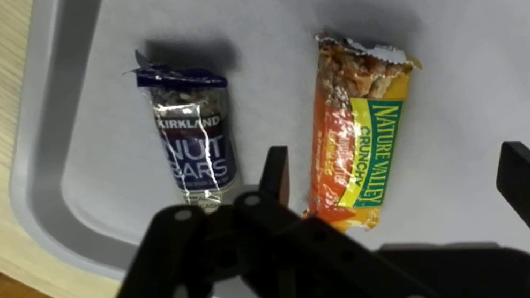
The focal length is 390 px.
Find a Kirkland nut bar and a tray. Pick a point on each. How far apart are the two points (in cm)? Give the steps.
Kirkland nut bar: pixel (191, 136), depth ≈ 19.5 cm
Tray: pixel (471, 60), depth ≈ 19.4 cm
Difference across the image ≈ 14.5 cm
Depth difference = 19.5 - 19.4 = 0.1 cm
Distance = sqrt(difference across the image^2 + depth difference^2) = sqrt(14.5^2 + 0.1^2) = 14.5 cm
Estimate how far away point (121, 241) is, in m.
0.262
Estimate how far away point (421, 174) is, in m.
0.232
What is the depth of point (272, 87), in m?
0.202
